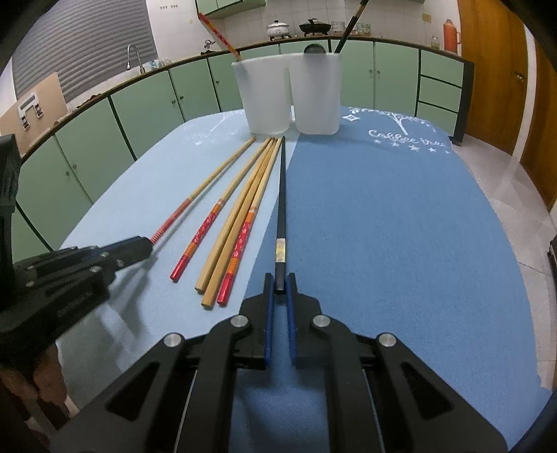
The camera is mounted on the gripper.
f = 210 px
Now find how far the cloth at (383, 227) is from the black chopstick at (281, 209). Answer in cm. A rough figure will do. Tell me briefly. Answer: Approximately 8 cm.
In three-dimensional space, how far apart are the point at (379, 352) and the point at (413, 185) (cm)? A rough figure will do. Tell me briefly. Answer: Looks like 18 cm.
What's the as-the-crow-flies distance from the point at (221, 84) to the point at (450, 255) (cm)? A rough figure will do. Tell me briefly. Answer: Around 211 cm.
